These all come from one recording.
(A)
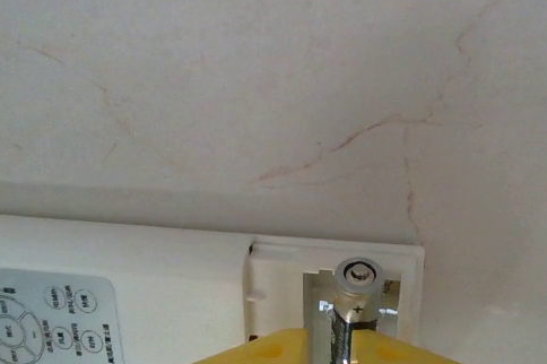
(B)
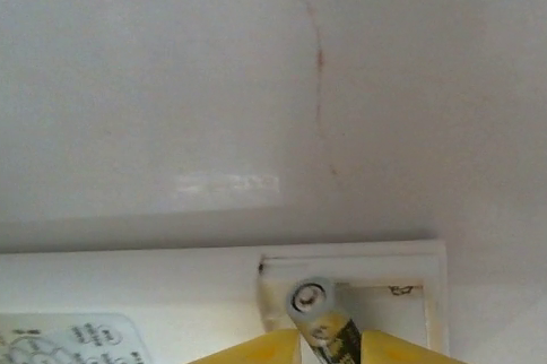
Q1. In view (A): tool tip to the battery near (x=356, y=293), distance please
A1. roughly 0.7 inches

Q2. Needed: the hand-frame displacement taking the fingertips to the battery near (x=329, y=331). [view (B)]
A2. left 0.0 inches, up 0.3 inches, back 0.1 inches

